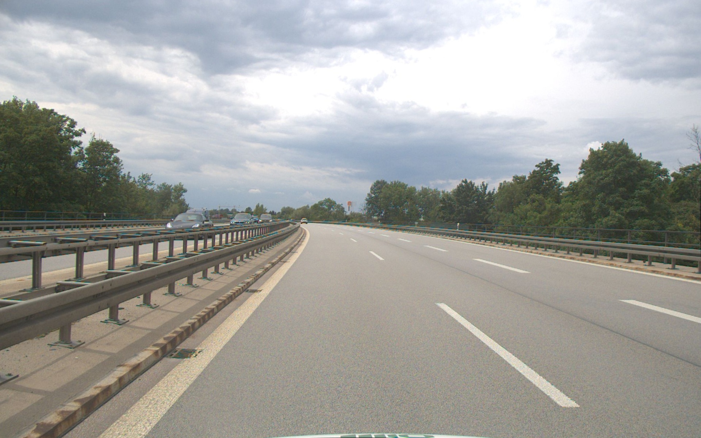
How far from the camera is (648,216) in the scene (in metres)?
49.3

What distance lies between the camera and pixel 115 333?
6.67 metres

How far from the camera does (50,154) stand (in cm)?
5945

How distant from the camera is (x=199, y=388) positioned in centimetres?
526

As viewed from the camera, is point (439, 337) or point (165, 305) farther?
point (165, 305)

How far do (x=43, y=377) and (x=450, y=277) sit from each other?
37.4 ft

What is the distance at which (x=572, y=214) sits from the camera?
2168 inches

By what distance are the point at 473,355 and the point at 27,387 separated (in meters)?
4.27

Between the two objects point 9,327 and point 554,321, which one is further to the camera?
point 554,321

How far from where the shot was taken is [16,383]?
4.61m

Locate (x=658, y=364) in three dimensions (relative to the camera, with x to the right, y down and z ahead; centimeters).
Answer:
(316, 148, 616)

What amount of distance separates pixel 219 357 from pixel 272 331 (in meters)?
1.42

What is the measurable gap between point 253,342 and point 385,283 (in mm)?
6933

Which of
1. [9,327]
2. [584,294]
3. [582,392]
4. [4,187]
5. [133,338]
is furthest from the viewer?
[4,187]

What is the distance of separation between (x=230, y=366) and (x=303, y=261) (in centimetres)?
1509

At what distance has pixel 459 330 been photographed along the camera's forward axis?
7.87 meters

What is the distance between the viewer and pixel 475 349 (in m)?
6.78

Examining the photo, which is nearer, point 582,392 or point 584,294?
point 582,392

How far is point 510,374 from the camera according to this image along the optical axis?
18.7 feet

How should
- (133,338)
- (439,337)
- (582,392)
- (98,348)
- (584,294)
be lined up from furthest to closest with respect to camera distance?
(584,294) > (439,337) > (133,338) > (98,348) > (582,392)

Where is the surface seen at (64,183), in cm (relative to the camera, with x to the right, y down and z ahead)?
(-2948, -311, 5948)

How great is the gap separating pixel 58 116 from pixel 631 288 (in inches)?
2853

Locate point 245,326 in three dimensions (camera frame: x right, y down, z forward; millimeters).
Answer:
(-1525, 1465, 8137)
